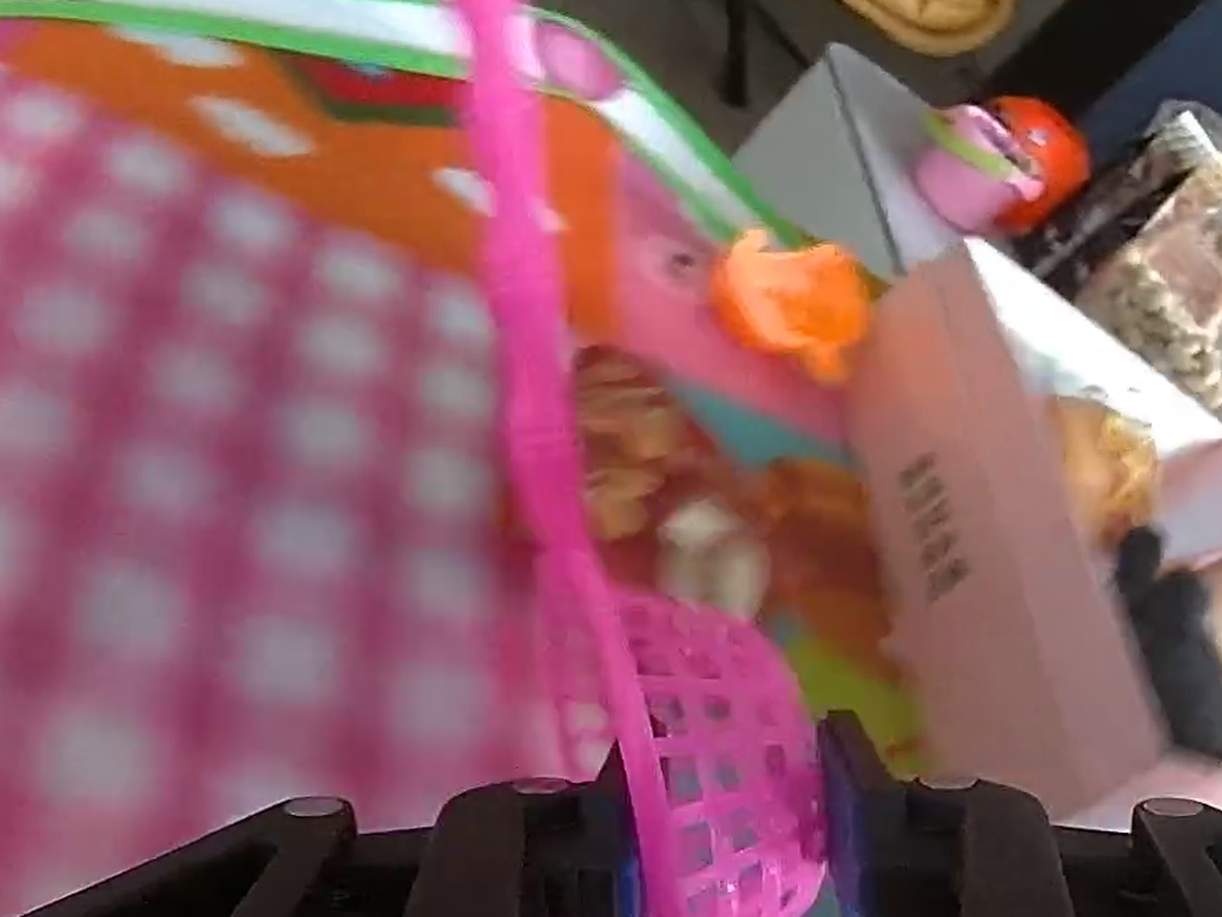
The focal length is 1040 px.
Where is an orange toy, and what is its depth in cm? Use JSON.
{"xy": [788, 296], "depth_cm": 33.3}
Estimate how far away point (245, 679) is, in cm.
16.5
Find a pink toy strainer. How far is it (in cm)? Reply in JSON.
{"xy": [719, 780], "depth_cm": 12.2}
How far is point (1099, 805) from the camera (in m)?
0.23
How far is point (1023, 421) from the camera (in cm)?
28.7
